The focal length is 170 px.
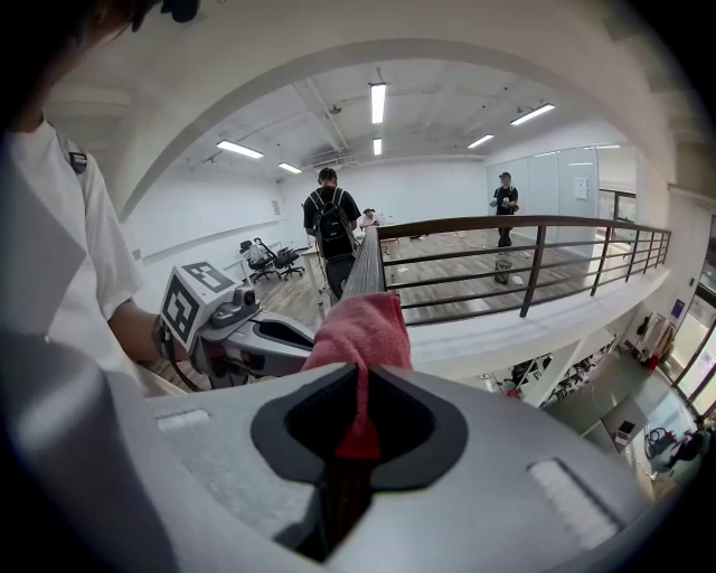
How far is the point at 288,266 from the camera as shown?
13.005 feet

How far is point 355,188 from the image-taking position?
17.499 ft

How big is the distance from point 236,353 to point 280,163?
4908 millimetres

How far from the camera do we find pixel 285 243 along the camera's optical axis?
19.002ft

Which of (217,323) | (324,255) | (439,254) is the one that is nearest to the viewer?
(217,323)

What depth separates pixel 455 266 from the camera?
2576mm

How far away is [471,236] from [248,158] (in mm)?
6243

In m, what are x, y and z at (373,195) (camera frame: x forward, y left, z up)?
(5.368, -0.361, 2.975)

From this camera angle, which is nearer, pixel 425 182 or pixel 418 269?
pixel 418 269

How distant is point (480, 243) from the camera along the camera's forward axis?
3.554 meters

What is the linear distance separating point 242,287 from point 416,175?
638.8cm

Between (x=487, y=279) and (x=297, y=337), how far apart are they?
2586mm

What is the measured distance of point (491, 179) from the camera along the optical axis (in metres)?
4.437

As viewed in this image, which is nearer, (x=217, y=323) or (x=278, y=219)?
(x=217, y=323)

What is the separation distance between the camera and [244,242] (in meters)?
3.834

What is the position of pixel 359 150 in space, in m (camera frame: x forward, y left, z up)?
(4.582, 0.087, 4.201)

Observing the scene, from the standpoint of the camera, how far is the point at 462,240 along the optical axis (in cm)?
399.9
